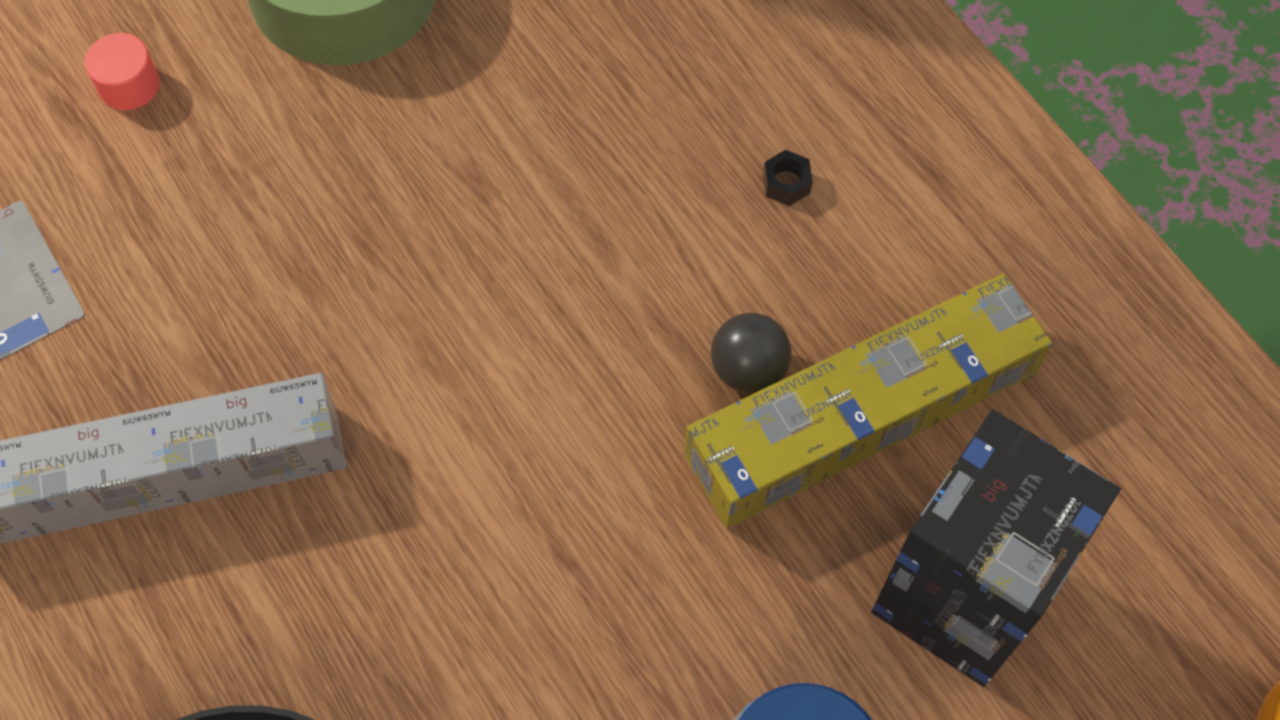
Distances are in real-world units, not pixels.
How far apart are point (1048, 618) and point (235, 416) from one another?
16.64 inches

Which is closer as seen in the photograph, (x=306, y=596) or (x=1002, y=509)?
(x=1002, y=509)

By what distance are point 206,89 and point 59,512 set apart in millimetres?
274

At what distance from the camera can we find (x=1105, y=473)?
0.88 m

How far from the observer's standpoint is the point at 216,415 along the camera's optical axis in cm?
83.5

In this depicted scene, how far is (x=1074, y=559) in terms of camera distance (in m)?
0.72

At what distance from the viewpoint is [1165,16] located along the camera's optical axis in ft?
6.19

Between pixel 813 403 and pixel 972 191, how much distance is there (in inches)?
7.27

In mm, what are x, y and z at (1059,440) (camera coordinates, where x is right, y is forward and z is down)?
(223, 883, 43)

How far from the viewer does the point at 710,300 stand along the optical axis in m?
0.92

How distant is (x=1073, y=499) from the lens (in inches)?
28.91

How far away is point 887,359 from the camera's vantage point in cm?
85.8

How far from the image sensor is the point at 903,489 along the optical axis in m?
0.87

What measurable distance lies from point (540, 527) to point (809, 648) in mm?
150

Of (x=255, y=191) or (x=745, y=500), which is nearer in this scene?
(x=745, y=500)

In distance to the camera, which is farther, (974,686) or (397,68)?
(397,68)

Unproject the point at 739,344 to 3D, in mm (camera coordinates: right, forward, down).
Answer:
(51, 860, -8)
